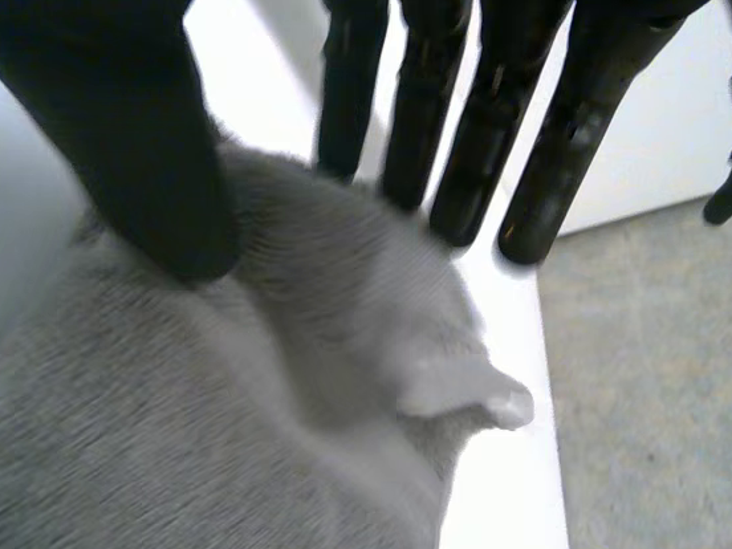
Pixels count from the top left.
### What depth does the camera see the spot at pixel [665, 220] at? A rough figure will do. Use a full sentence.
The range from the camera to the spot at pixel [665, 220] is 0.77 m.

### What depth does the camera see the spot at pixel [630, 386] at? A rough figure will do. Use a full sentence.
The range from the camera to the spot at pixel [630, 386] is 0.65 m.

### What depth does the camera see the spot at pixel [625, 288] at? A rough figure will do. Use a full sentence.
The range from the camera to the spot at pixel [625, 288] is 0.74 m.

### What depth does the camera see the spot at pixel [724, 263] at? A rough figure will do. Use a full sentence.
The range from the camera to the spot at pixel [724, 263] is 0.69 m.

